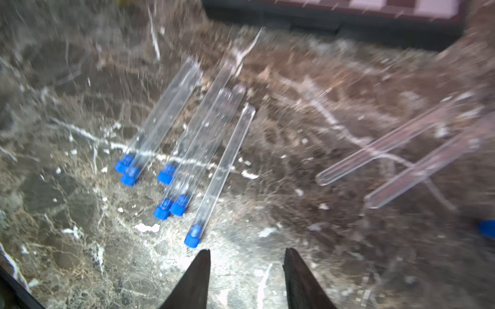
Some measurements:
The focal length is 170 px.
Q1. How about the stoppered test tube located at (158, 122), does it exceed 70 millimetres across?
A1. No

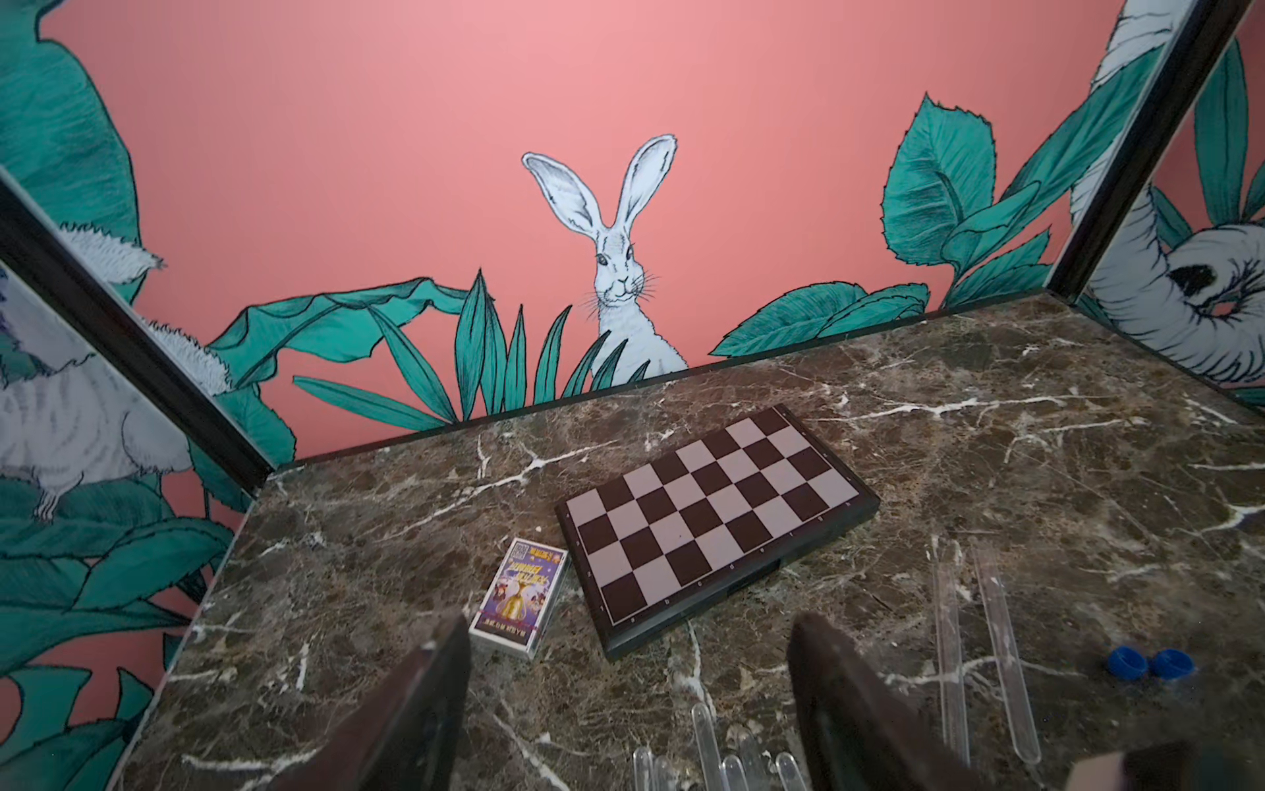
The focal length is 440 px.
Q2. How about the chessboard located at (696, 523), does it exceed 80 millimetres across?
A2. Yes

